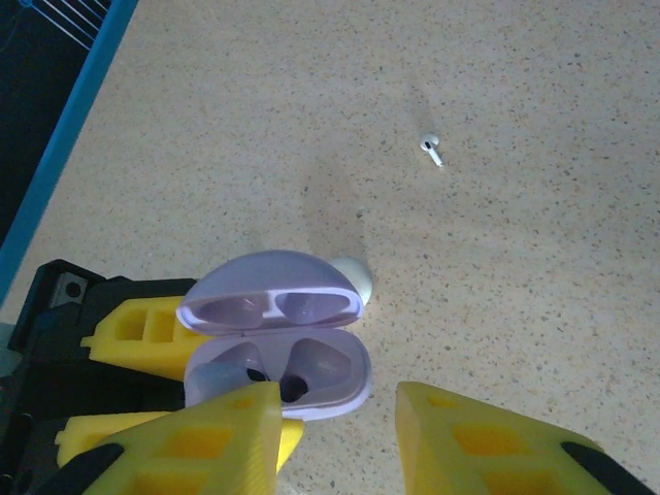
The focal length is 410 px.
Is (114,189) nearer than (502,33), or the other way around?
(502,33)

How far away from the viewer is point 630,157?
0.961 ft

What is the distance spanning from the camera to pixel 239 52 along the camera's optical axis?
0.490 meters

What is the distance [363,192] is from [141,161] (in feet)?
0.999

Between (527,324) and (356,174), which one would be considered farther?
(356,174)

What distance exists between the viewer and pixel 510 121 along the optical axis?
335 millimetres

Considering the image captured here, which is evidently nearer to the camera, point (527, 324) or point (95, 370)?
point (95, 370)

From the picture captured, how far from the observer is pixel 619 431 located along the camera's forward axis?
9.92 inches

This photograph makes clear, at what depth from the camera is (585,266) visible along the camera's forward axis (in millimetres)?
285

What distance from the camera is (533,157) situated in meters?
0.320

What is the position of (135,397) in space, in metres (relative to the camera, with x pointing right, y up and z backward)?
(-0.074, -0.055, -0.151)

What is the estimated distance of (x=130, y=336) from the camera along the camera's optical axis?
127 millimetres

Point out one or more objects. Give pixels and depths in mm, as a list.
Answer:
- open case [310, 365]: 104 mm
- seated earbud [222, 381]: 94 mm

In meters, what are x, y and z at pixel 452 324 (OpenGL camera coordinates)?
(0.092, -0.056, -0.309)

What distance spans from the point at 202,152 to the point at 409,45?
0.829 ft

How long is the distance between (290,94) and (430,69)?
15.0 cm

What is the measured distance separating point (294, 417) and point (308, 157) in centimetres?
33.0

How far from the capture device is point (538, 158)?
1.043ft
